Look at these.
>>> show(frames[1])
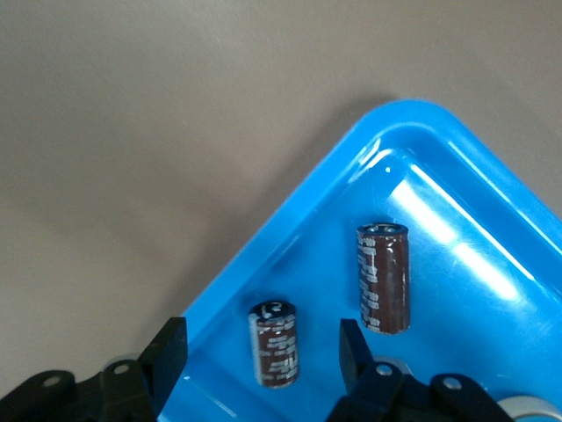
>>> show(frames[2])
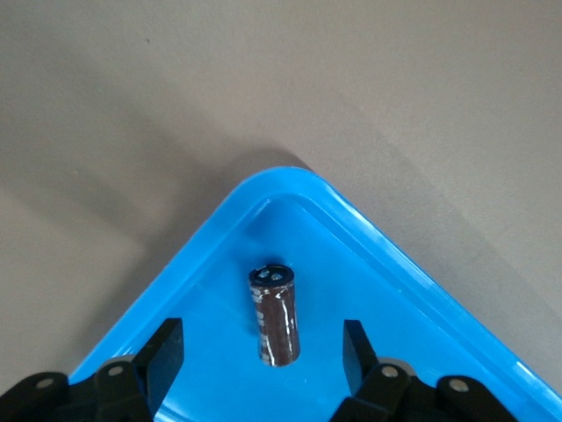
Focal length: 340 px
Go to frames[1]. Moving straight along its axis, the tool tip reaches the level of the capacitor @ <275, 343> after 3.4 cm.
